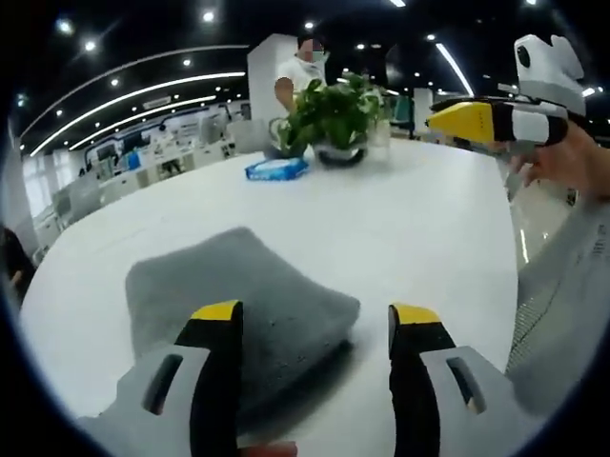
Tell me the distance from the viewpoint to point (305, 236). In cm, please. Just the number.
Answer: 27.9
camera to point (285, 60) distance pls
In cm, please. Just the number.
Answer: 254.8
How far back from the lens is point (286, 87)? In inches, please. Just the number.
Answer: 51.5
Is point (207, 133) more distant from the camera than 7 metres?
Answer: no
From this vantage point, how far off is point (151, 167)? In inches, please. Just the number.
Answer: 83.4
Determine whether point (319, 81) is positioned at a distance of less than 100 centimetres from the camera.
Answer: yes
